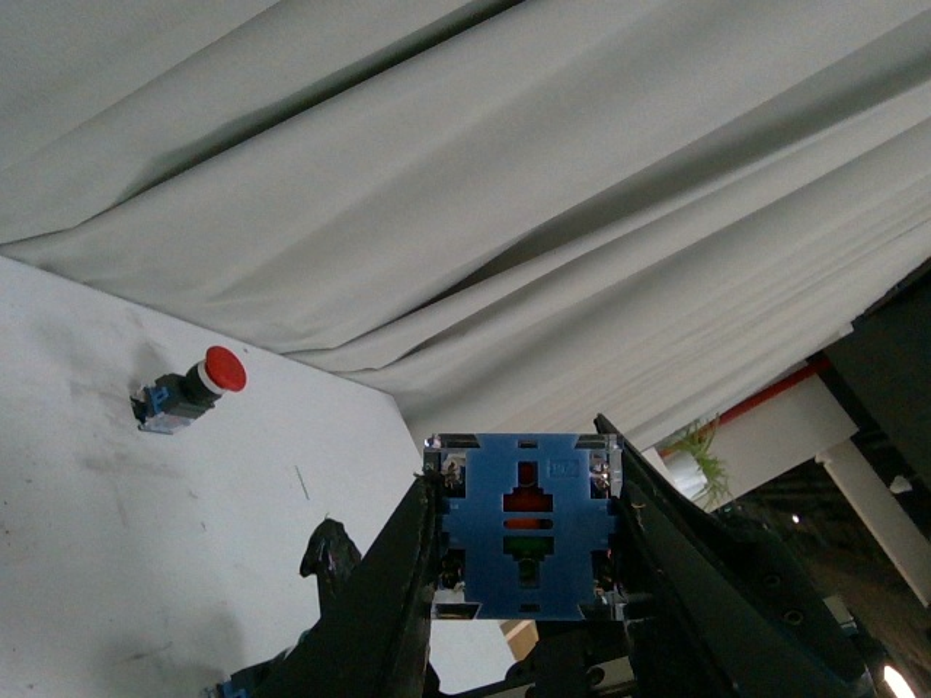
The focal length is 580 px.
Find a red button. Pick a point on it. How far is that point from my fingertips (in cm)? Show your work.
Where the fingertips would meet: pixel (517, 479), depth ≈ 10.2 cm
Red button: pixel (189, 388), depth ≈ 41.4 cm
Forward = object depth - fingertip depth = 41.4 - 10.2 = 31.2 cm
Right of the fingertips ≈ -20.7 cm
Down from the fingertips ≈ 0.1 cm
Total distance = √(forward² + right² + down²) = √(31.2² + (-20.7)² + 0.1²) = 37.4 cm
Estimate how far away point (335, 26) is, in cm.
30.3
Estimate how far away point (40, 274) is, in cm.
40.6
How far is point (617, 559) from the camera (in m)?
0.091
